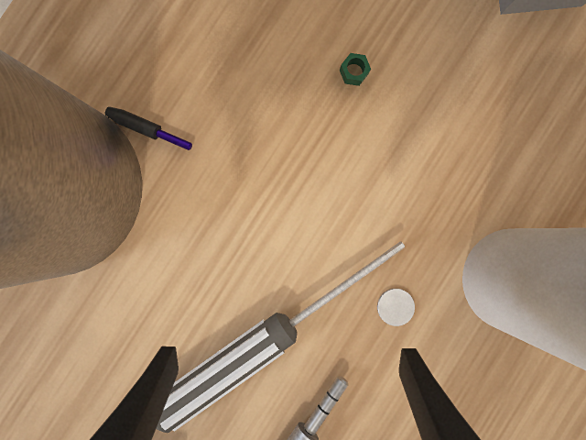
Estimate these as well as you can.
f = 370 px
additional distance the screwdriver seen at x=244, y=357 beyond the cylinder seen at x=532, y=287	34 millimeters
the coin seen at x=396, y=307 distance from viewpoint	182 millimeters
the plug seen at x=144, y=126 distance from lens	178 millimeters
Distance (the screwdriver seen at x=244, y=357, the coin seen at x=396, y=307)	76 millimeters
